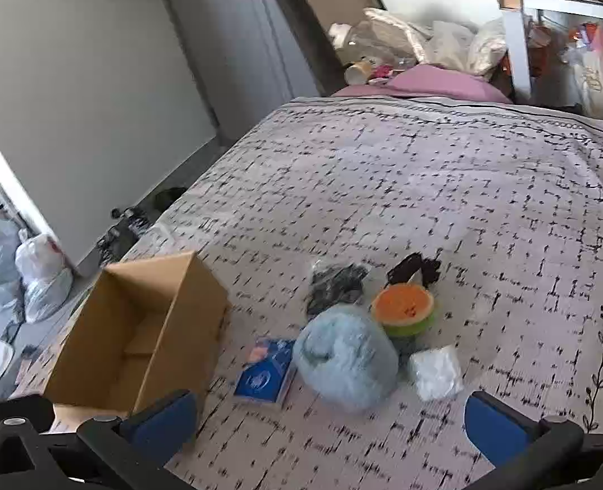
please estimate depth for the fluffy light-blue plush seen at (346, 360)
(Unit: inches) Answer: 12.5
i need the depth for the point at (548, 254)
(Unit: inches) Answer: 16.4
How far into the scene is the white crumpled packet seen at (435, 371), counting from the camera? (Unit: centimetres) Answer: 32.9
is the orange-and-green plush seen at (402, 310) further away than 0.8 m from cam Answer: Nope
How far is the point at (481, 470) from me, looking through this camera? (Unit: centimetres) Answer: 27.7
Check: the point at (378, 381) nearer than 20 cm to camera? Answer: Nope
